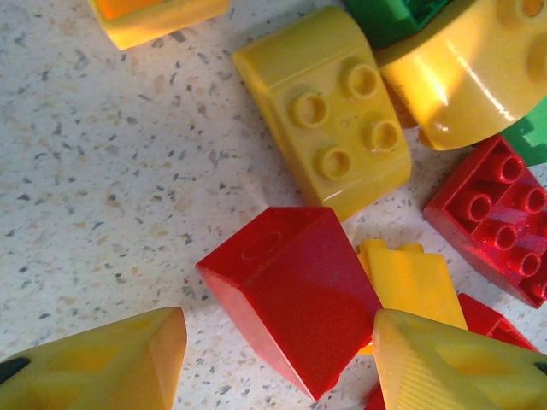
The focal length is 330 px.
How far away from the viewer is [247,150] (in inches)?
4.18

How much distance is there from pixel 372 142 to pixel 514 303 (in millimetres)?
116

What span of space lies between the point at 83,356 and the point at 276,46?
0.288ft

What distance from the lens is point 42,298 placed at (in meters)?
0.100

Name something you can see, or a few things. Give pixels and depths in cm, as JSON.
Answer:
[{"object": "yellow brick", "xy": [410, 282], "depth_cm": 10.7}, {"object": "tilted red brick", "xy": [291, 291], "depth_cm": 7.9}]

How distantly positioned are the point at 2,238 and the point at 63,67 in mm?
51

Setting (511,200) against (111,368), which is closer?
(111,368)

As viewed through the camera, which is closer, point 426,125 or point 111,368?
point 111,368

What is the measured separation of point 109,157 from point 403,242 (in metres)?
0.106

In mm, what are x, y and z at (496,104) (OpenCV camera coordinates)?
(56, -25, 83)

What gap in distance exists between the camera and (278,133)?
0.321 feet

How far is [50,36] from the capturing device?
0.288 feet

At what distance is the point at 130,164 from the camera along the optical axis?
3.88 inches

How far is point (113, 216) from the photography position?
0.100 metres

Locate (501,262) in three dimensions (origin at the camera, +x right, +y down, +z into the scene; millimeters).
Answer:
(81, 21, 117)

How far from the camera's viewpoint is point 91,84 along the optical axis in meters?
0.092

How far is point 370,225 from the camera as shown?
4.81 inches

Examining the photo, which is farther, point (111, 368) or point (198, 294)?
point (198, 294)
